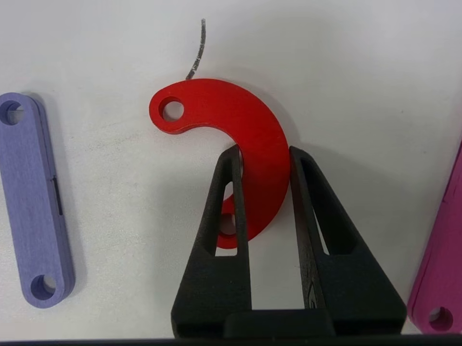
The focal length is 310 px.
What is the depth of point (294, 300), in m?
0.123
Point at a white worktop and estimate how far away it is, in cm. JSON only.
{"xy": [131, 202], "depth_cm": 12.8}
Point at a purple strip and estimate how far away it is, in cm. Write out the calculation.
Location: (32, 200)
Endpoints: (14, 93), (53, 305)
Apparent span = √((53 − 14)² + (305 − 93)²) = 216 px
True span ≈ 8.7 cm
Depth = focal length × true span / apparent span = 310 × 8.7 / 216 = 12.5 cm
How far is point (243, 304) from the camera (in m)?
0.068
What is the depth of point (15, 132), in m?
0.123
